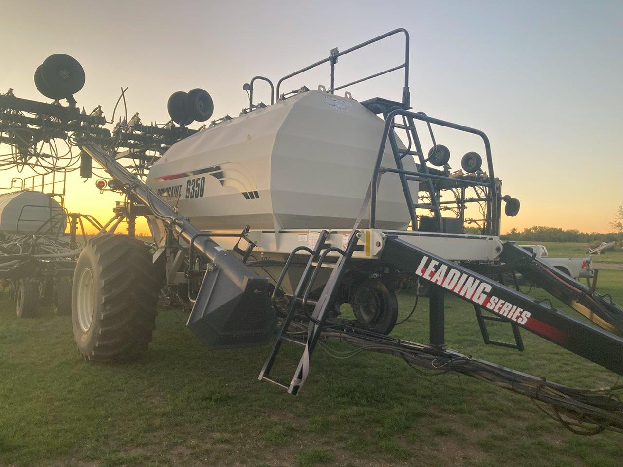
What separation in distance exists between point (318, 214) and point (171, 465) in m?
2.85

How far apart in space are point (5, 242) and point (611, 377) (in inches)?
466

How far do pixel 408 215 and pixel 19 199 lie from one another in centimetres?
1066

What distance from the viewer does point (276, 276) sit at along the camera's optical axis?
5.67 m

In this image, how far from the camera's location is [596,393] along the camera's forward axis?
11.2 feet

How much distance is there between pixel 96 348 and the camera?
210 inches

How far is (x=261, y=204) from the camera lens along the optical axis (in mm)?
5320

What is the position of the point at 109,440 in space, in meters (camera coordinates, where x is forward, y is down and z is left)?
(3.88, 1.61, 1.57)

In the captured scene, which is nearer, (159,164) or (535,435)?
(535,435)

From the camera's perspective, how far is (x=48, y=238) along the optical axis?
1134cm

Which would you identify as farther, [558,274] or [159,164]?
[159,164]

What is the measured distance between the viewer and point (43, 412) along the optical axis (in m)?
4.36

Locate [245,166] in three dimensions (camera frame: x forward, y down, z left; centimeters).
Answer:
(555, -75, 73)

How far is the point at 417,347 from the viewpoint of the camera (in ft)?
14.1

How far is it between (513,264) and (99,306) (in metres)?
4.27

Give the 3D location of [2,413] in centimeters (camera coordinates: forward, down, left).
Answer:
(428, 155, 265)

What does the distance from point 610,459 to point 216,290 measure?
133 inches

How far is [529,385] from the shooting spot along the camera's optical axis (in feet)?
11.7

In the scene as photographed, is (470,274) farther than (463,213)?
No

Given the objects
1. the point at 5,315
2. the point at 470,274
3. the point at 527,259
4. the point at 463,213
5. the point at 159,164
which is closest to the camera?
the point at 470,274

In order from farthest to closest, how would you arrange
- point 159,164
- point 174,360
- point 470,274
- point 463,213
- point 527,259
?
point 463,213 > point 159,164 > point 174,360 > point 527,259 > point 470,274

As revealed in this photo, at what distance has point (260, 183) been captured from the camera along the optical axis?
5.29 m

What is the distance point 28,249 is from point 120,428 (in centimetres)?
759
